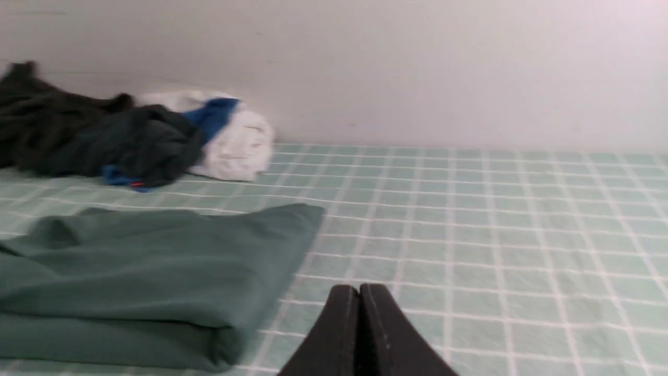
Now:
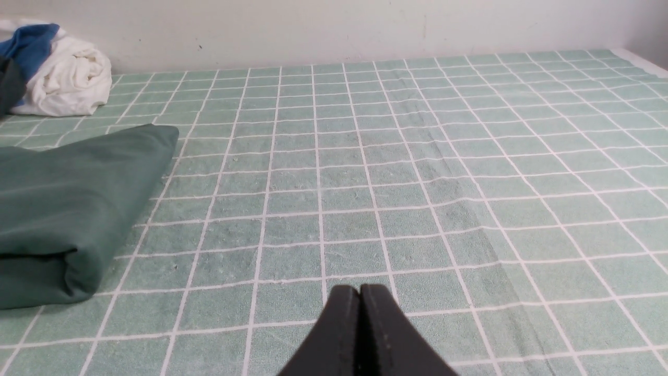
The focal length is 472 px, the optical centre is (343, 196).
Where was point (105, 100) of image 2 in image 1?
[264, 168]
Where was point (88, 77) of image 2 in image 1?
[254, 145]
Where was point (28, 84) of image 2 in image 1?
[205, 149]
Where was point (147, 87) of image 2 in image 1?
[300, 158]
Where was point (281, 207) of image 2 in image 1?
[408, 301]
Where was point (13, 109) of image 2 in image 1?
[190, 169]
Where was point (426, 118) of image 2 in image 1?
[568, 222]
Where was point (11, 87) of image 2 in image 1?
[191, 150]
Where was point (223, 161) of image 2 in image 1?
[359, 244]
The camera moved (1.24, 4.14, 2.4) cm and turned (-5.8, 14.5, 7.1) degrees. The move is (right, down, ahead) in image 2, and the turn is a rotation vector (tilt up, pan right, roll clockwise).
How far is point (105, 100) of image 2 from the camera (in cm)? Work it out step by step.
Match in image 1: (264, 168)
Lens distortion: small
With the camera's turn undone = (264, 168) rotated by (5.8, -14.5, -7.1) degrees = (125, 134)
Shift in y = 134 − 100 = 34 px
Pixels from centre = 134 − 196 = -62 px
Depth = (focal length × move down − pixels from centre × move ahead) ÷ shift = (472 × 4.14 − (-62) × 2.4) ÷ 34 = (1954.08 − (-148.8)) ÷ 34 = 2102.88 ÷ 34 = 61.8 cm
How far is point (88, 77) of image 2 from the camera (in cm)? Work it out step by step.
Match in image 1: (254, 145)
Lens distortion: small
With the camera's turn undone = (254, 145) rotated by (5.8, -14.5, -7.1) degrees = (109, 110)
Shift in y = 110 − 77 = 33 px
Pixels from centre = 110 − 196 = -86 px
Depth = (focal length × move down − pixels from centre × move ahead) ÷ shift = (472 × 4.14 − (-86) × 2.4) ÷ 33 = (1954.08 − (-206.4)) ÷ 33 = 2160.48 ÷ 33 = 65.5 cm
